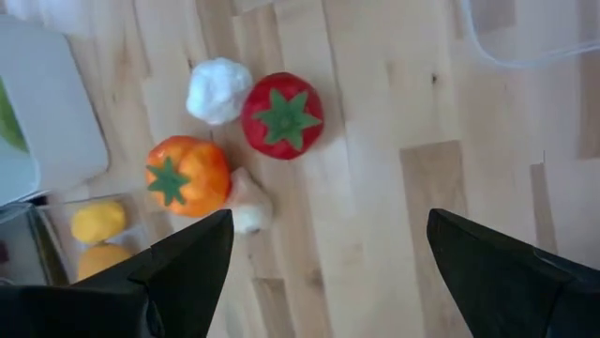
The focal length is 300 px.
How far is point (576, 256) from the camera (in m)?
0.222
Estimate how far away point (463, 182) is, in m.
0.240
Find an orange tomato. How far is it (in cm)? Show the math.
Location: (188, 179)
Endpoints: (145, 176), (229, 176)
Size in the image = 229 - 145 = 84 px
Physical size ≈ 7.4 cm
Depth = focal length × physical size / size in the image = 300 × 7.4 / 84 = 26.4 cm
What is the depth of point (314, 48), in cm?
26.3
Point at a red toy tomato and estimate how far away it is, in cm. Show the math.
Location: (282, 111)
Endpoints: (265, 153), (301, 80)
Size in the image = √((301 - 265)² + (153 - 80)²) = 81 px
Physical size ≈ 6.1 cm
Depth = focal length × physical size / size in the image = 300 × 6.1 / 81 = 22.6 cm
